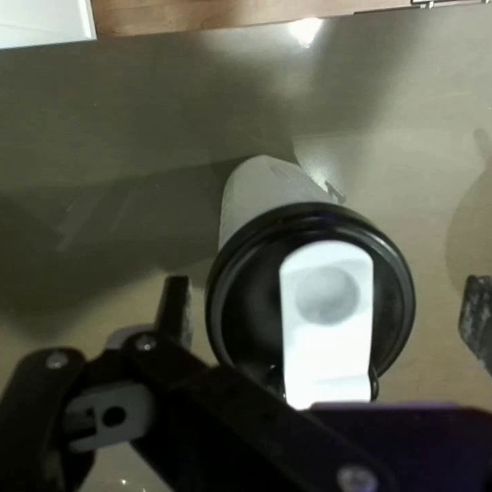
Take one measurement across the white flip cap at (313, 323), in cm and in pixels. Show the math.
Real size ≈ 3.6 cm
Endpoints: (282, 325), (372, 321)
Size in pixels = √((372 - 282)² + (325 - 321)²) = 90 px
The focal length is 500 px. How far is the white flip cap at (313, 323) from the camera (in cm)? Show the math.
Depth = focal length × real size / size in pixels = 500 × 3.6 / 90 = 20.0 cm
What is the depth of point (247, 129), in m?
0.380
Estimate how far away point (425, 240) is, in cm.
41.9
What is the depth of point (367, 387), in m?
0.211
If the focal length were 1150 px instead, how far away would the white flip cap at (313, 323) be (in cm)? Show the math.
Depth = focal length × real size / size in pixels = 1150 × 3.6 / 90 = 46.0 cm
